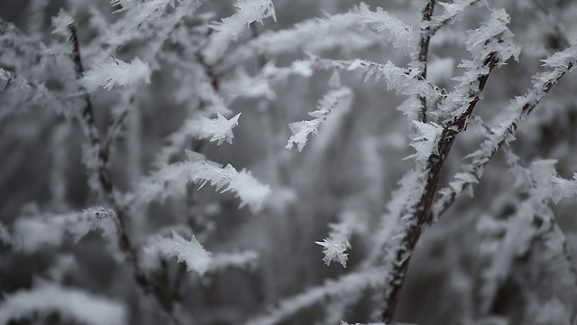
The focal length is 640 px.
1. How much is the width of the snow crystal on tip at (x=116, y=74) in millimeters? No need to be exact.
Around 11 mm.
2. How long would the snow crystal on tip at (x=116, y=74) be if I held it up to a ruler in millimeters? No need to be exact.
Around 27 mm.
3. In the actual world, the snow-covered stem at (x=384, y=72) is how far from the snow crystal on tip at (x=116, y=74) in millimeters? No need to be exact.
Around 102 mm.
